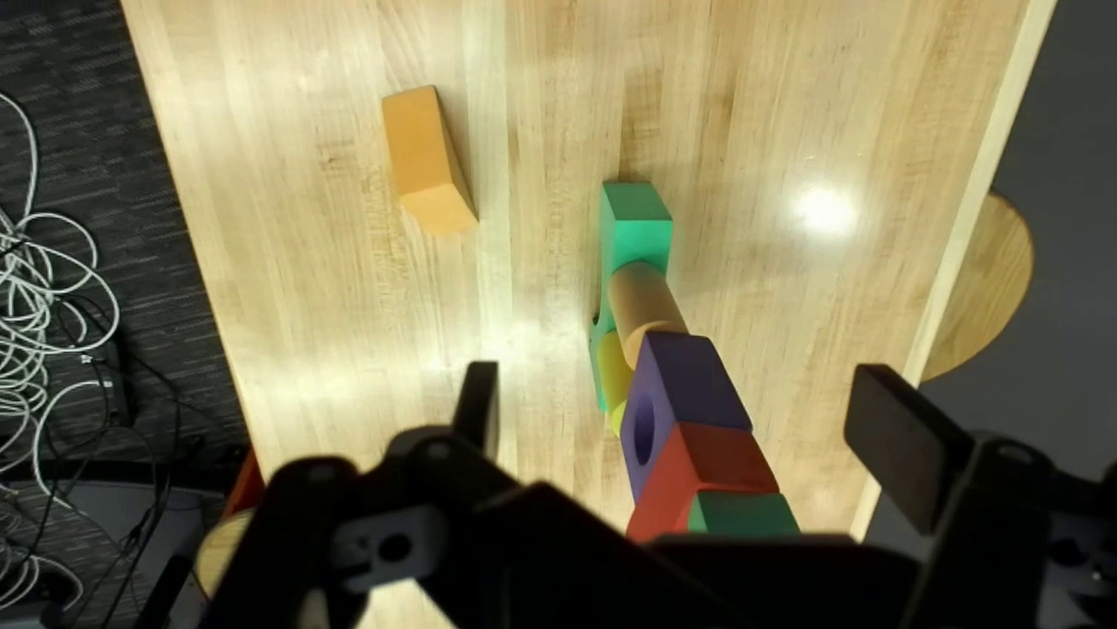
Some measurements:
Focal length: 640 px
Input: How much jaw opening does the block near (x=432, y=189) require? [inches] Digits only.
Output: 1.7
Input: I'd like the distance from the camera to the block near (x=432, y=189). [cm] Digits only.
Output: 40.7
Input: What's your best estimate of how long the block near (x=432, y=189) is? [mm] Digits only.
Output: 99
